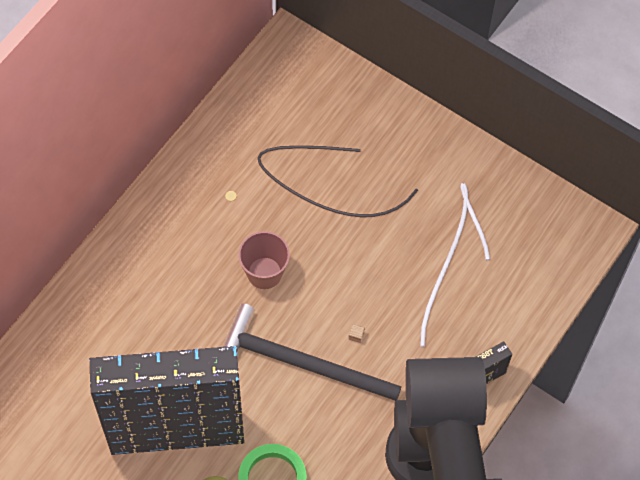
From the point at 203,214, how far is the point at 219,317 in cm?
18.8

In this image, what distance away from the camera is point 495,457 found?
349.1 cm

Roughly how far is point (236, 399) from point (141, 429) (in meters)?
0.176

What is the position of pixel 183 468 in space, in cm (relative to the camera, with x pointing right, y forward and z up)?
(-21.3, 254.5, -35.6)

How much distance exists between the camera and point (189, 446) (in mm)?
2550

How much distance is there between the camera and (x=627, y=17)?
3961 millimetres

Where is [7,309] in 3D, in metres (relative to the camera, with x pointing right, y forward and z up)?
(-0.512, 2.677, -0.114)

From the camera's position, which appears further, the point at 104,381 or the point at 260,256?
the point at 260,256

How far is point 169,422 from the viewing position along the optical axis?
2.436 metres

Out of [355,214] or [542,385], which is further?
[542,385]

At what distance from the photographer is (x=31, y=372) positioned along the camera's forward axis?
2.608 metres

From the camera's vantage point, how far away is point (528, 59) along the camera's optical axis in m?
3.908

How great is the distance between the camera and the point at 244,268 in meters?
2.607

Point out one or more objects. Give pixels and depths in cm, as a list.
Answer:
- box (168,399): 234.4 cm

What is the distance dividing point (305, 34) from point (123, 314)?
61.0 centimetres

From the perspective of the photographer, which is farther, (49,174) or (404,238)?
(404,238)

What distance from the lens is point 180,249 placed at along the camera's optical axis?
106.39 inches

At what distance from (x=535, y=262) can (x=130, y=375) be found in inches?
29.79
